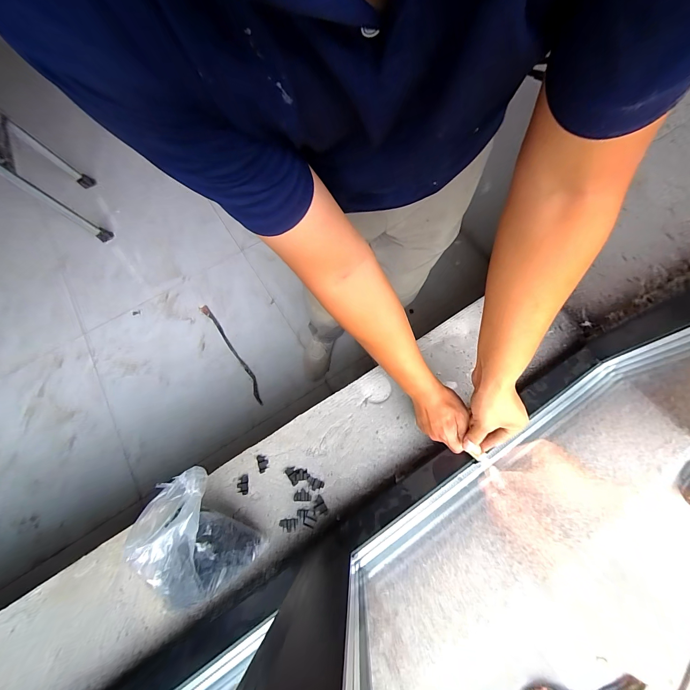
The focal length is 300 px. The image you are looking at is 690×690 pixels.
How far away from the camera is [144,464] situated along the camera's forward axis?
1.169 m

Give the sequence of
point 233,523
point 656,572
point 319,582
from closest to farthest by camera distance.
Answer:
point 319,582 → point 233,523 → point 656,572

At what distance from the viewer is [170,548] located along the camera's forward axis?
0.400 m

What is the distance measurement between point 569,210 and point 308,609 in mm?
567

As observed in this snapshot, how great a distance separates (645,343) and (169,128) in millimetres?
678

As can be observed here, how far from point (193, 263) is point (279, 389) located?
0.810m

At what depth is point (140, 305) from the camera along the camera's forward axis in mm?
1420

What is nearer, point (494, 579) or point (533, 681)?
point (494, 579)

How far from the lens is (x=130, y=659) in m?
0.476

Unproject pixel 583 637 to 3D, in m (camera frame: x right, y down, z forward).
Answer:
(1.037, 1.274, 1.323)

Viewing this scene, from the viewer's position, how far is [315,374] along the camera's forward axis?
49.28 inches

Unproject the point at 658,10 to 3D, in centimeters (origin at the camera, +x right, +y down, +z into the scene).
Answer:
(16.0, -17.0, 15.5)

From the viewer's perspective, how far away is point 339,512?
21.31 inches

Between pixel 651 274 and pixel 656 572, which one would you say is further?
pixel 656 572

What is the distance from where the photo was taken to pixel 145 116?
19.5cm

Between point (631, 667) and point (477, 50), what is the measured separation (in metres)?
2.132

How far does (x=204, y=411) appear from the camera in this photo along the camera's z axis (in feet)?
4.160

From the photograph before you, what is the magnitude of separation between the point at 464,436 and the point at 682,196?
0.438 metres

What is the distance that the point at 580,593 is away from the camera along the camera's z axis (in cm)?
141.7

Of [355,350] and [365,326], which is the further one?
[355,350]

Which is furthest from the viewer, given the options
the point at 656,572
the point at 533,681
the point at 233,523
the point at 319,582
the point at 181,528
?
the point at 656,572

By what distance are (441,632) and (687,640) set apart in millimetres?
1749

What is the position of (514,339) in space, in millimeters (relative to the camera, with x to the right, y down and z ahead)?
(206, -6, 370)
